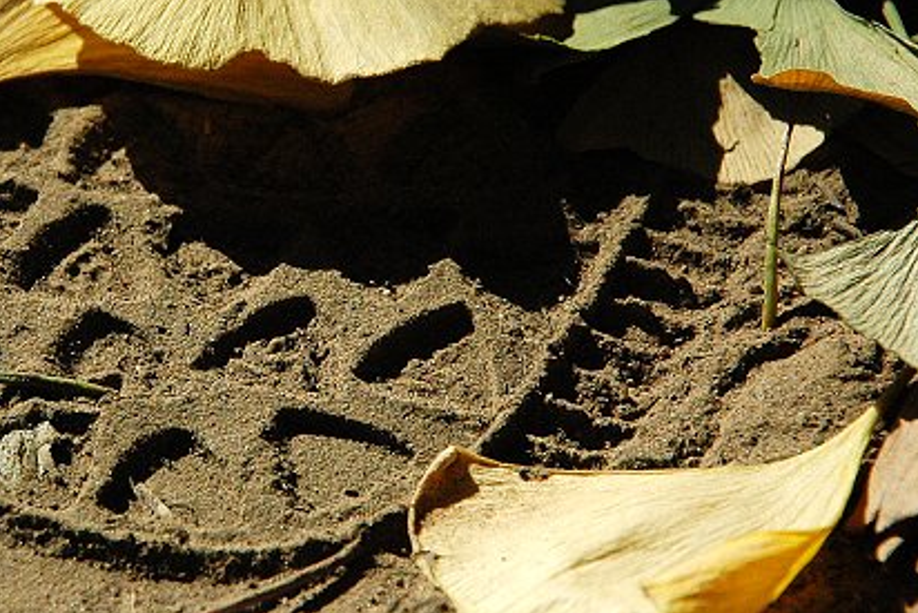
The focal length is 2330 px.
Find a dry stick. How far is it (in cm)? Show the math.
Position in the image: (774, 230)
Edge pixels: (767, 328), (785, 123)
Span in the image = sqrt((785 - 767)**2 + (328 - 123)**2) = 206 px
Real span ~ 2.5 cm
Depth = focal length * real span / span in the image = 2330 * 2.5 / 206 = 28.3 cm
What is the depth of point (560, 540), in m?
0.248
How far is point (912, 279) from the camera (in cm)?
26.2
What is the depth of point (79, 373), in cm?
27.8
